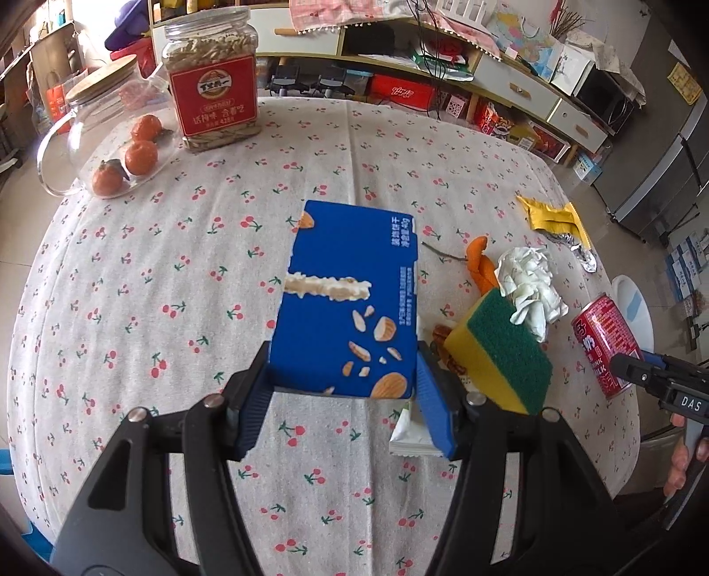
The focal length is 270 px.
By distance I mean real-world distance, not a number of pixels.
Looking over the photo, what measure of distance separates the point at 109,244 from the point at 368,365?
241 millimetres

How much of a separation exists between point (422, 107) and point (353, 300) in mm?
1226

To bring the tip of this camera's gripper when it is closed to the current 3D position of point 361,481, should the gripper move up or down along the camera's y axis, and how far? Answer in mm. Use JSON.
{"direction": "down", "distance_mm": 87}

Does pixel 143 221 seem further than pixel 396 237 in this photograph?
Yes

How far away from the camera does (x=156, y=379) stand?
0.139 metres

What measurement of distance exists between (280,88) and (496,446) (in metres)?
1.084

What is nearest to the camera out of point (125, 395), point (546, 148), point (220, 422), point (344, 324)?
point (220, 422)

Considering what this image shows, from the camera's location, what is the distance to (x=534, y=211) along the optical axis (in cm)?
26.6

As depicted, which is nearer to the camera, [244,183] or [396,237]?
[396,237]

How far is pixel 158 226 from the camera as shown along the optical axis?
0.630 ft

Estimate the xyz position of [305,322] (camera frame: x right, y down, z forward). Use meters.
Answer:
(-0.015, 0.017, 0.106)

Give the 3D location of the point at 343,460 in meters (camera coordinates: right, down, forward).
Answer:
(0.000, 0.108, 0.136)

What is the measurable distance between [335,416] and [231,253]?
13.5 centimetres

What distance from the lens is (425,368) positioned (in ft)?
0.303

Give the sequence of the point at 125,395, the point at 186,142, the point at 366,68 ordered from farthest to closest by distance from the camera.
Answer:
1. the point at 366,68
2. the point at 186,142
3. the point at 125,395

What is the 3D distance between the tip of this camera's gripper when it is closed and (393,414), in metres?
0.065

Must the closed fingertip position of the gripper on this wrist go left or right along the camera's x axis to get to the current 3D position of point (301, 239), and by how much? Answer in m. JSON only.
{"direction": "left", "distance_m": 0.018}

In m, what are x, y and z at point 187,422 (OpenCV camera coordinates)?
(-0.044, 0.040, 0.060)

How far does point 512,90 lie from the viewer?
0.800 m

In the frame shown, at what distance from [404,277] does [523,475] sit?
0.093 m

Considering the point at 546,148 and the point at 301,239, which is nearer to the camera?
the point at 301,239

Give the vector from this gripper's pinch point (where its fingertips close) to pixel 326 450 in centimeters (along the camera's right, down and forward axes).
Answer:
(-1.0, 6.7, 0.8)

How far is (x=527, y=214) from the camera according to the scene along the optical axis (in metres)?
0.276

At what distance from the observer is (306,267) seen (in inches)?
4.56

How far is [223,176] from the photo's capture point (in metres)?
0.226

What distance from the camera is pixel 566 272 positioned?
24.4 centimetres

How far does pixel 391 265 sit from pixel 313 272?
34mm
